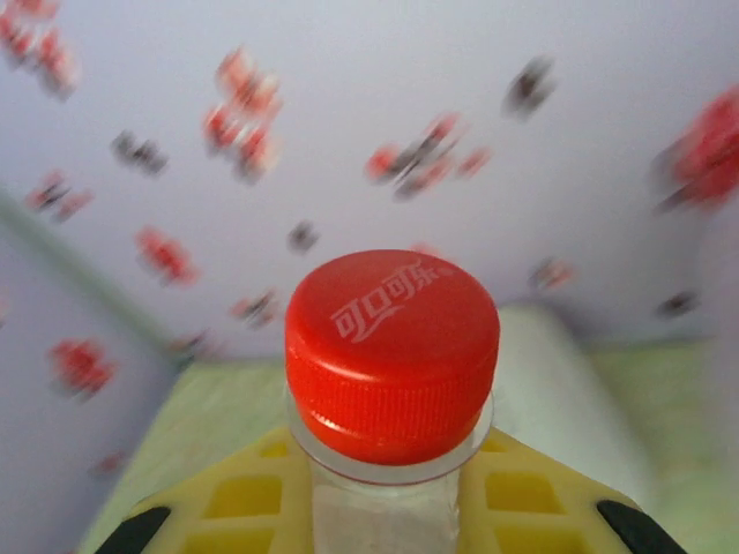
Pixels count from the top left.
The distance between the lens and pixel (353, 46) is 16.1 inches.
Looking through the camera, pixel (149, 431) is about 32.0 inches away.
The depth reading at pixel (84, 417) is 31.1 inches.
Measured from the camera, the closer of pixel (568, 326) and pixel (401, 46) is pixel (401, 46).
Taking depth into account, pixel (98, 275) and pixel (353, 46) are 26.2 inches apart.
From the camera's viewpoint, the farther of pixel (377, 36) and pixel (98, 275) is pixel (98, 275).
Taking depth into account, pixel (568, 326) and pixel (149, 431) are 28.9 inches apart.
